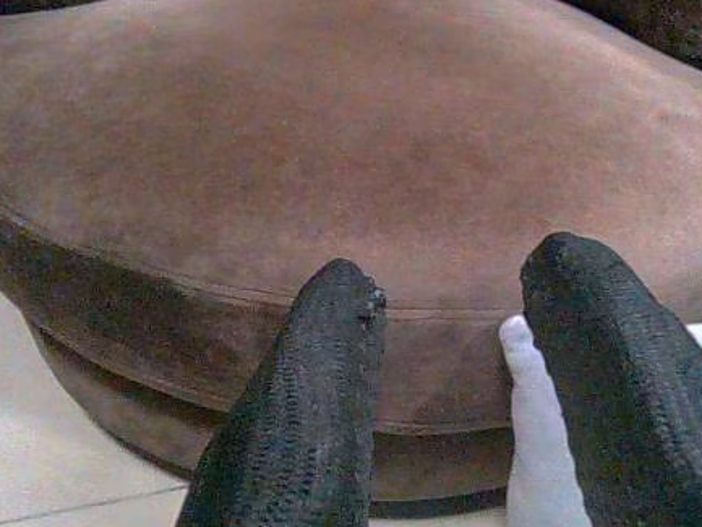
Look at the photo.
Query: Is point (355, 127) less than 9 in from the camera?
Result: No.
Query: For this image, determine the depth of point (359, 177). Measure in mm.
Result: 428
